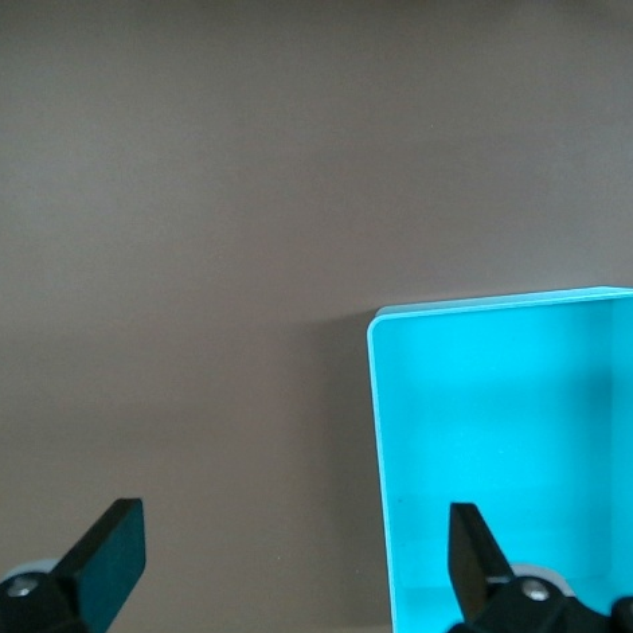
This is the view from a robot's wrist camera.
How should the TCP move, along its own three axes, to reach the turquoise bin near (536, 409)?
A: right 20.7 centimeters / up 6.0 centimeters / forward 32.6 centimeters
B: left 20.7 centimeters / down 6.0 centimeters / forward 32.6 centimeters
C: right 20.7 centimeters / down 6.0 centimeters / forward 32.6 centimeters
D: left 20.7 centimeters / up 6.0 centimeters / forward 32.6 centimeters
C: right 20.7 centimeters / down 6.0 centimeters / forward 32.6 centimeters

